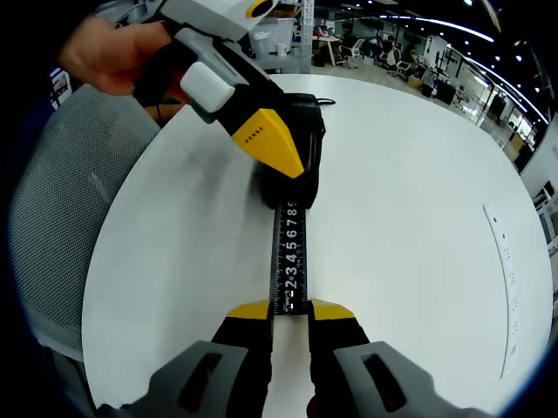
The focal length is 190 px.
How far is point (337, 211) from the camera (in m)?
0.172
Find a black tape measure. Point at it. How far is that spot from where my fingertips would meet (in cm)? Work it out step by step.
Where the fingertips would meet: pixel (292, 298), depth ≈ 12.5 cm
Black tape measure: pixel (289, 286), depth ≈ 11.7 cm
Ahead = object depth − fingertip depth = 11.7 − 12.5 = -0.8 cm
Right of the fingertips ≈ -0.2 cm
Down from the fingertips ≈ -1.3 cm
Total distance = √(ahead² + right² + down²) = √((-0.8)² + (-0.2)² + (-1.3)²) = 1.5 cm
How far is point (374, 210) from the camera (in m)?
0.172
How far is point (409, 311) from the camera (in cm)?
11.8
